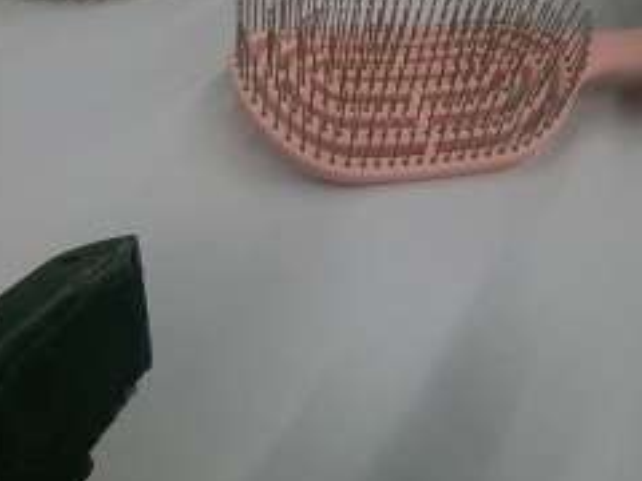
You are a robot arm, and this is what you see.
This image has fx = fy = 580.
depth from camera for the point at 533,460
14.3 centimeters
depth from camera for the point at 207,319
16.0 centimeters
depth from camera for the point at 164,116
20.1 centimeters
